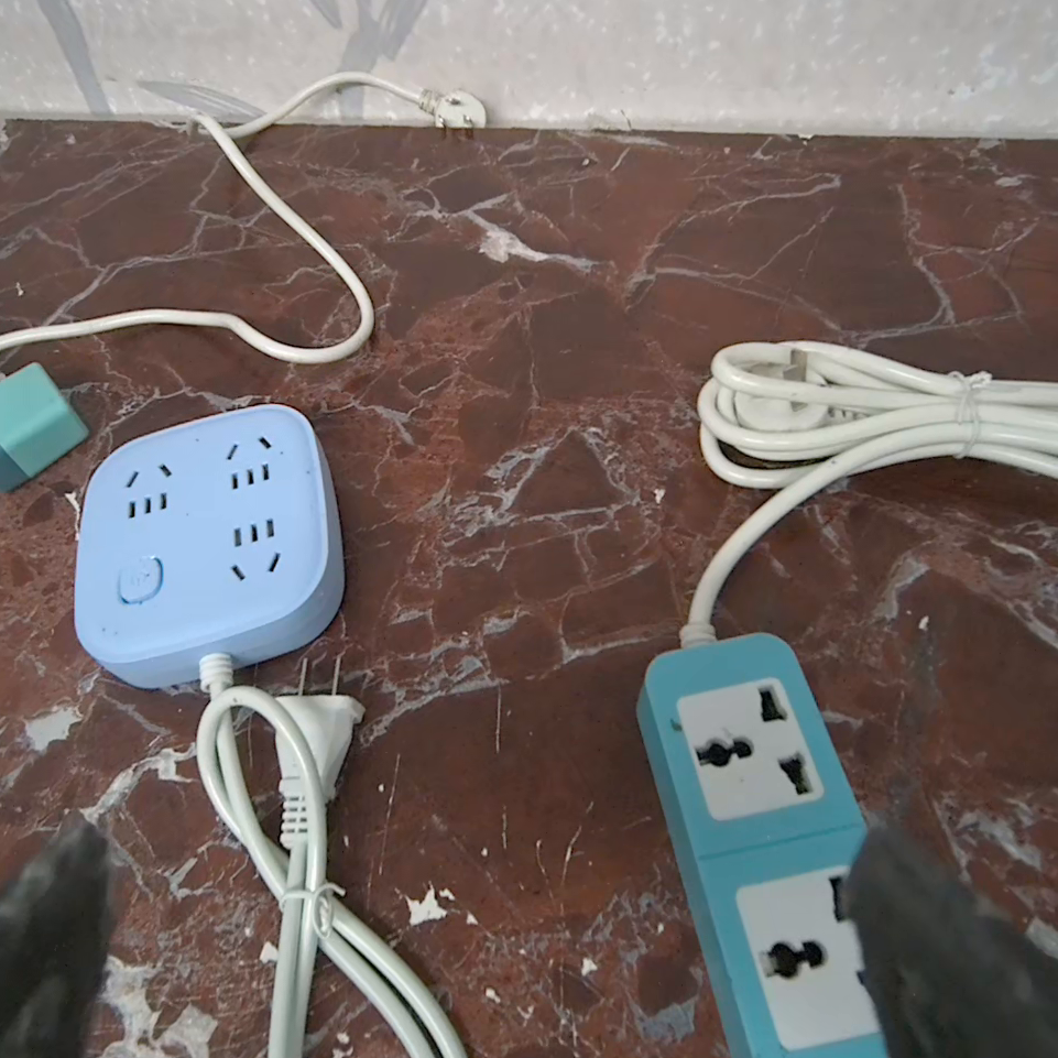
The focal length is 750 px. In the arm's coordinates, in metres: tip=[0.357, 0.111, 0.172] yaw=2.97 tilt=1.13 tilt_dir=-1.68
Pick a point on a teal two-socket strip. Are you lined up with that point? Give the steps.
Teal two-socket strip: pixel (760, 742)
Going straight down, the gripper lands at: (532, 974)
Offset right in the image ≈ 0.073 m
Offset up in the image ≈ 0.050 m
Image right, in the arm's axes = (cos(yaw), sin(yaw)) = (cos(2.97), sin(2.97)) = (-0.985, 0.171)
Image up, in the arm's axes = (-sin(yaw), cos(yaw)) = (-0.171, -0.985)
Move = offset right × image right + offset up × image up = 0.073 × (-0.985, 0.171) + 0.050 × (-0.171, -0.985) = (-0.080, -0.037) m
Goal = tip + move = (0.357, 0.111) + (-0.080, -0.037) = (0.277, 0.074) m
Length of the move = √((-0.080)² + (-0.037)²) = 0.088 m
Lined up (within 0.02 m)? 0.088 ≥ 0.02, so no
